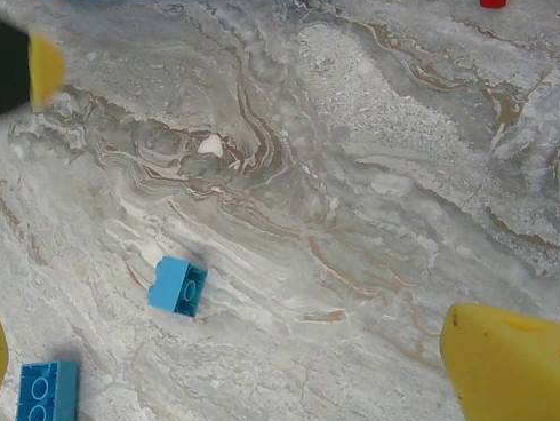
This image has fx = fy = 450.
If the gripper moved sideways into the light blue plastic brick at x=48, y=389, which side of the gripper, left or right, would trail behind the contact, as the camera sees it?
right
From this camera angle, which side of the plain light blue lego at x=175, y=292 should you search to find the light blue plastic brick at x=48, y=389: right or left?
left
